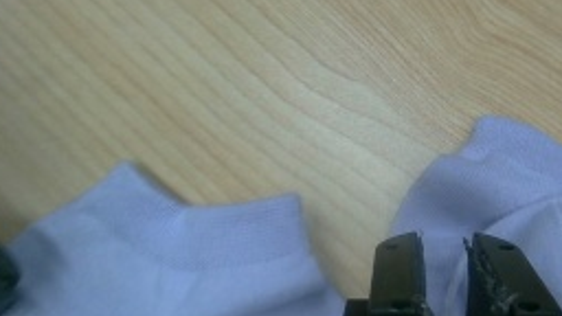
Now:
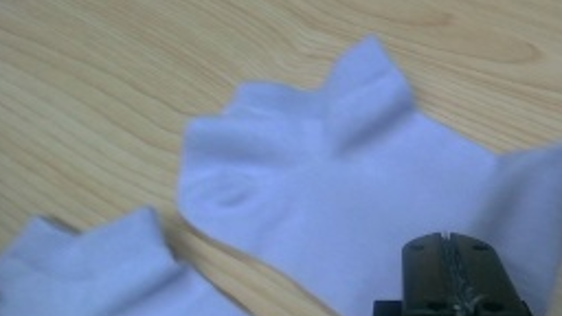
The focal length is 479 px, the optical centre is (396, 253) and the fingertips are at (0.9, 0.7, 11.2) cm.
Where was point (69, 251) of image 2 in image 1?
[170, 225]
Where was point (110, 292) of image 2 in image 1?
[227, 299]
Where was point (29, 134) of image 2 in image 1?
[120, 44]
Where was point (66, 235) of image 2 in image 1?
[168, 202]
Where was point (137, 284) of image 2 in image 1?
[266, 297]
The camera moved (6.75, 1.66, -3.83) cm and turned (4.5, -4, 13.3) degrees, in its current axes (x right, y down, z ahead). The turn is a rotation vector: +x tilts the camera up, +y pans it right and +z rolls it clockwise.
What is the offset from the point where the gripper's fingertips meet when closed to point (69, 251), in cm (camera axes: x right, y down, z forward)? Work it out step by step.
Same point in image 1: (170, 225)
Lens distortion: small
Without the rotation = (170, 225) rotated by (-4.5, 4, -13.3) degrees = (213, 310)
Parallax in x = 213 − 69 = 144 px
Pixels from centre = 213 − 396 = -183 px
Depth = (focal length × move right − pixels from centre × move ahead) / parallax = (479 × 6.75 − (-183) × (-3.83)) / 144 = (3233.25 − 700.89) / 144 = 2532.36 / 144 = 17.6 cm
Right of the camera ≈ -12.2 cm
Down from the camera ≈ -0.1 cm
Offset = (right, down, depth) − fingertips = (-12.2, -0.1, 17.6) − (0.9, 0.7, 11.2) = (-13.1, -0.8, 6.4) cm
Between the fingers? no
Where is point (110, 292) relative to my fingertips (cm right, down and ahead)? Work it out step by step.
Same point in image 1: (227, 299)
Lens distortion: small
Without the rotation = (227, 299) rotated by (-4.5, 4, -13.3) degrees = (281, 369)
Parallax in x = 281 − 110 = 171 px
Pixels from centre = 281 − 396 = -115 px
Depth = (focal length × move right − pixels from centre × move ahead) / parallax = (479 × 6.75 − (-115) × (-3.83)) / 171 = (3233.25 − 440.45) / 171 = 2792.8 / 171 = 16.3 cm
Right of the camera = (x − centre x) × depth / focal length = (110 − 396) × 16.3 / 479 = -9.7 cm
Down from the camera = (y − centre y) × depth / focal length = (292 − 253) × 16.3 / 479 = 1.3 cm
Offset = (right, down, depth) − fingertips = (-9.7, 1.3, 16.3) − (0.9, 0.7, 11.2) = (-10.6, 0.6, 5.1) cm
Between the fingers? no
